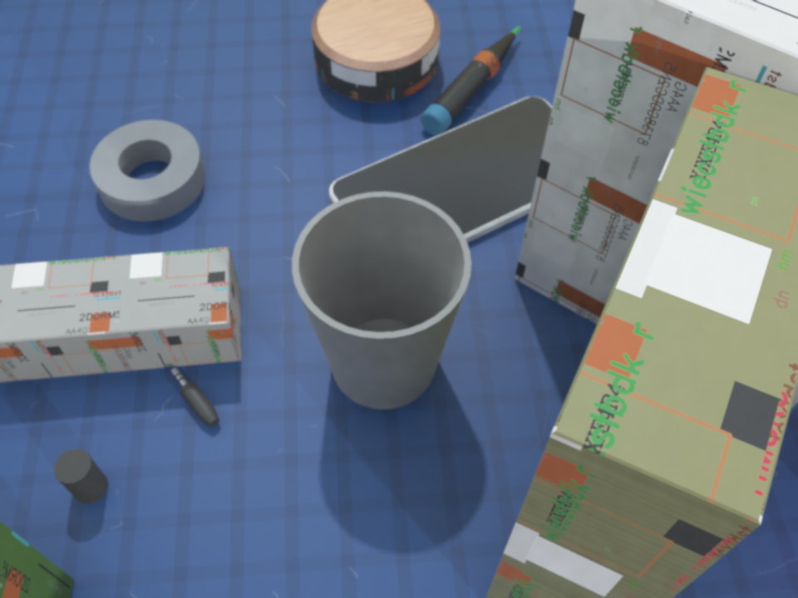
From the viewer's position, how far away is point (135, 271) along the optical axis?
434 millimetres

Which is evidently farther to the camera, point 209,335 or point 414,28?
point 414,28

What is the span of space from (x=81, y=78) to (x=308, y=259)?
285 mm

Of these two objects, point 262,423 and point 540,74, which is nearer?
point 262,423

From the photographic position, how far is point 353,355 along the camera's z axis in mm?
374

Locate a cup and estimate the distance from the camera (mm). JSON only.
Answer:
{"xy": [381, 289], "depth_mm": 442}

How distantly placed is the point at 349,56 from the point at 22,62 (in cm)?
23.3

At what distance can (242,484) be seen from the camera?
41.4 centimetres

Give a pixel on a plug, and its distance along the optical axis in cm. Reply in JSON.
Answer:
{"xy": [197, 400], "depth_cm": 42.8}

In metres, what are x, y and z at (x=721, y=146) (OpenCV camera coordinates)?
(0.106, -0.050, 0.274)

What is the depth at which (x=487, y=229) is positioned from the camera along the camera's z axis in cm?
49.5

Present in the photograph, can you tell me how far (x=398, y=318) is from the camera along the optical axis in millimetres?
459

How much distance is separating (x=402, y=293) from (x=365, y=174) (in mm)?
104

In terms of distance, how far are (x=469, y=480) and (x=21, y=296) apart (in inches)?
9.66

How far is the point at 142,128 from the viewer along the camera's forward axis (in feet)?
1.70

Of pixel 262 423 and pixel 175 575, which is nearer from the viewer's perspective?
pixel 175 575

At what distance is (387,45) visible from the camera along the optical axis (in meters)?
0.54

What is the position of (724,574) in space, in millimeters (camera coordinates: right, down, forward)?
(153, 130, 392)

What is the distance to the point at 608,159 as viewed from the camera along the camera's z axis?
0.37 m
